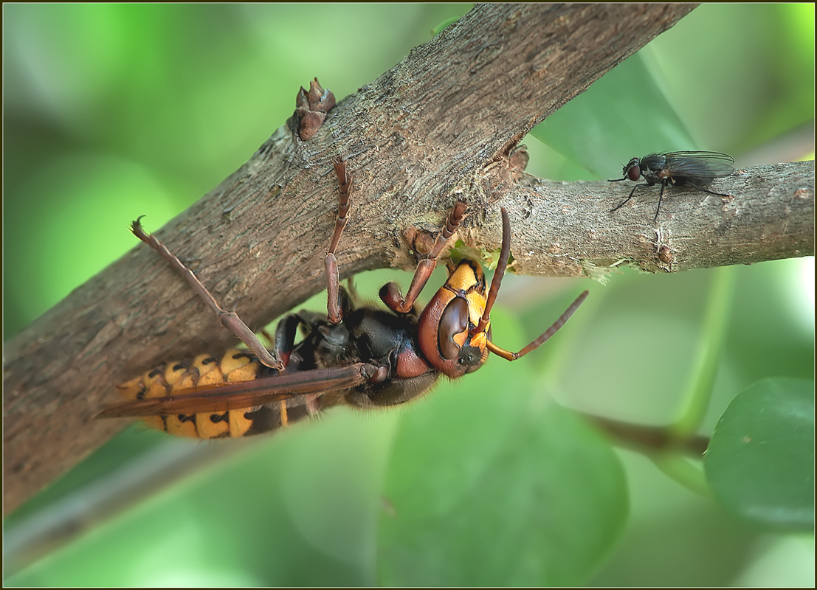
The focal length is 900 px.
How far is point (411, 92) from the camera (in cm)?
5.4
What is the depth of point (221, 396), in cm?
6.5
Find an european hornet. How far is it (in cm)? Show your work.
Pixel: (330, 347)
Endpoints: (98, 416), (585, 292)
Size in pixels = sqrt((585 - 98)^2 + (416 - 292)^2) = 503 px
Physical size: about 3.7 cm
Depth = focal length * physical size / size in pixels = 900 * 3.7 / 503 = 6.6 cm
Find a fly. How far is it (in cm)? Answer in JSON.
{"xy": [677, 171], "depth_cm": 5.4}
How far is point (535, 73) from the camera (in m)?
0.052
